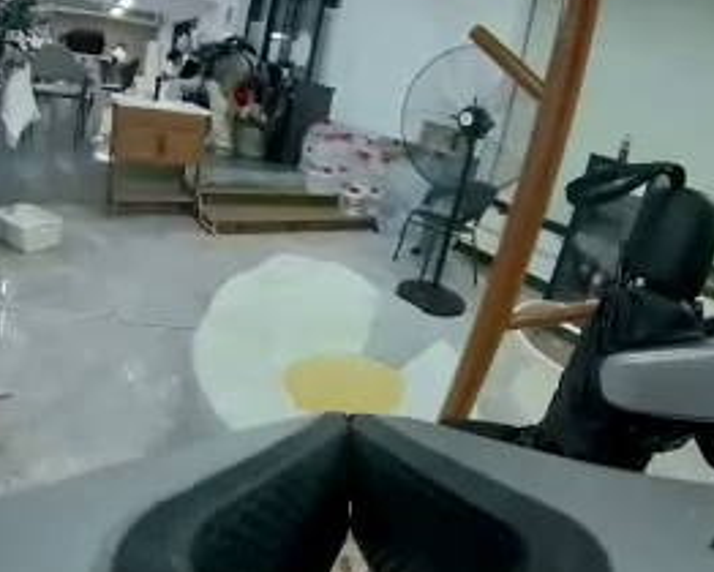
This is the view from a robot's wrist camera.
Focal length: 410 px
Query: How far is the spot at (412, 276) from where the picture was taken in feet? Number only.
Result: 8.8
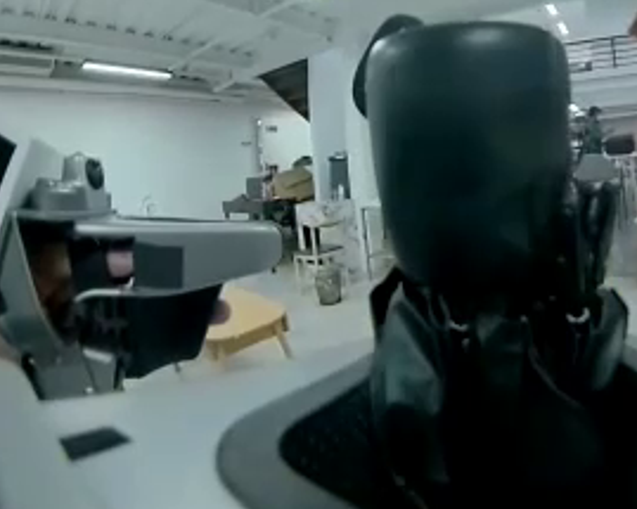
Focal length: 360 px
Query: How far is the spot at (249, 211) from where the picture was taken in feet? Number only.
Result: 15.9
